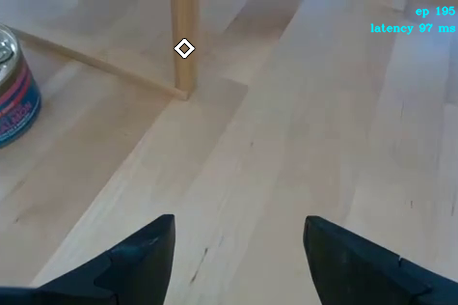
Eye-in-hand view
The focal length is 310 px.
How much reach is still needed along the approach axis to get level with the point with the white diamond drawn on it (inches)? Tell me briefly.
4.4 inches in the pointing direction.
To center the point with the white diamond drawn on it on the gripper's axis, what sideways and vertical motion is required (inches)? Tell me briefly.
Move the gripper 0.9 inches left and 2.5 inches up.
